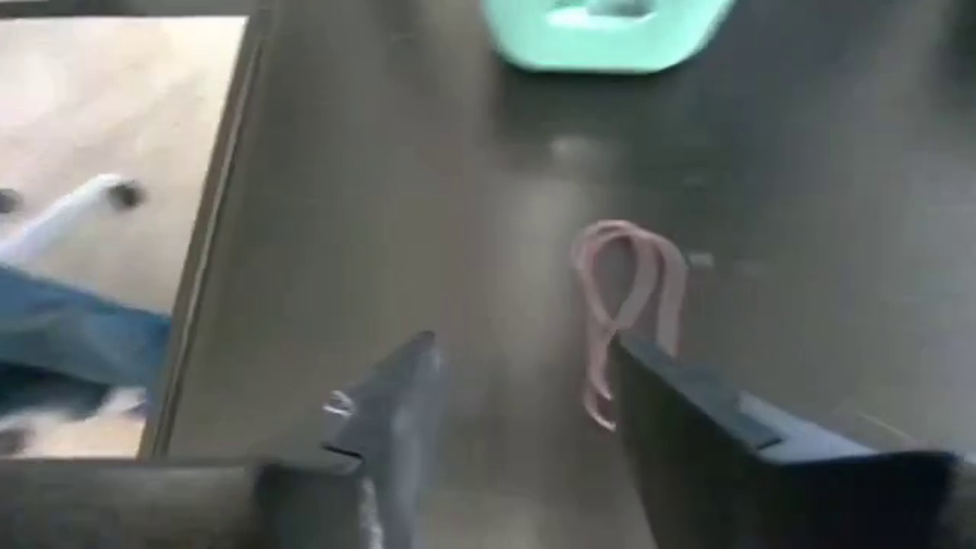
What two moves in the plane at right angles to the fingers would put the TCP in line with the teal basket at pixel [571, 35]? 0.7 inches to the right; 2.9 inches up
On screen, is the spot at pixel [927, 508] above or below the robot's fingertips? below
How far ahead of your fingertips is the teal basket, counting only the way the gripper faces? 3.9 inches
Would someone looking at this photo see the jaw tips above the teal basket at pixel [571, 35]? no
